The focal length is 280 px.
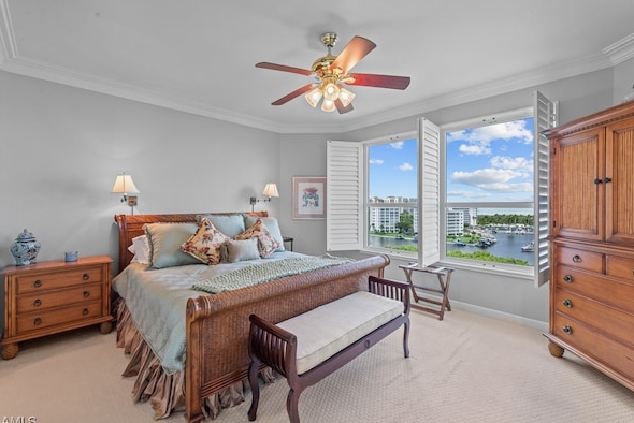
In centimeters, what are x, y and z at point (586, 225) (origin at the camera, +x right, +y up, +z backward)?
(208, -11, -228)

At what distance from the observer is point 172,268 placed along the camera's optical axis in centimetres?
271

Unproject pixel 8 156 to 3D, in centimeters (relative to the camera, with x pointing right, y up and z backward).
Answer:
(-290, 52, -252)

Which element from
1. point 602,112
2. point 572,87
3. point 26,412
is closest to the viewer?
point 26,412

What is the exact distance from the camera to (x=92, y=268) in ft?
8.86

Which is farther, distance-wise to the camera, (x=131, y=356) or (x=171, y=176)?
(x=171, y=176)

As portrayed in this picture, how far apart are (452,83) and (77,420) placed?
4336 millimetres

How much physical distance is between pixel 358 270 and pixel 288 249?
2286 mm

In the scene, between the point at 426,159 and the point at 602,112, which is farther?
the point at 426,159

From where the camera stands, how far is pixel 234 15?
6.54 ft

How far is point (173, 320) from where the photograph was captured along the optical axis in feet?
5.82

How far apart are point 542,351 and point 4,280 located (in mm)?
4657

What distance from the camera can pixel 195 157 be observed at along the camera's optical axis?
384 centimetres

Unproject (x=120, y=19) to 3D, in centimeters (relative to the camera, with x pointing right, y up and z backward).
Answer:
(-146, 143, -202)

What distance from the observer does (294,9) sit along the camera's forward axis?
194cm

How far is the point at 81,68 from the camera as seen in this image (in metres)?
2.71

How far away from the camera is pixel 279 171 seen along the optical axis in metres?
4.86

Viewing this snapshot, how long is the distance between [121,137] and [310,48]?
241 centimetres

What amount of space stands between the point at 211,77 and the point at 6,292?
8.72 ft

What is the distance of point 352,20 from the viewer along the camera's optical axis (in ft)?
6.82

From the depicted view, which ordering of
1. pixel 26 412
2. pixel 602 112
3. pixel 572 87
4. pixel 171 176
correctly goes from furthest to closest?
1. pixel 171 176
2. pixel 572 87
3. pixel 602 112
4. pixel 26 412

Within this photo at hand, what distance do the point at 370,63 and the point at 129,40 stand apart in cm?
213
